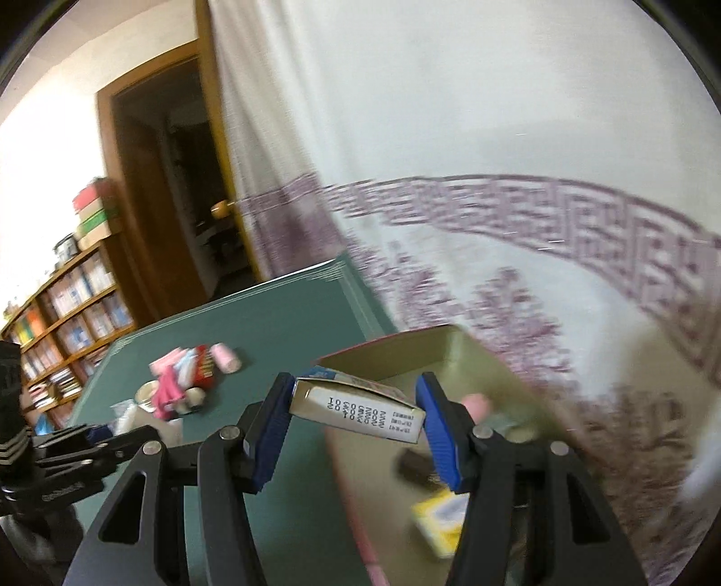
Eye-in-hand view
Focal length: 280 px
range to point column 415, row 539 - 15.9 cm
point column 292, row 141 vs the wooden door nearer - point column 292, row 141
farther from viewpoint the small cardboard carton at column 361, row 408 vs point column 428, row 537 - point column 428, row 537
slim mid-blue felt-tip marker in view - N
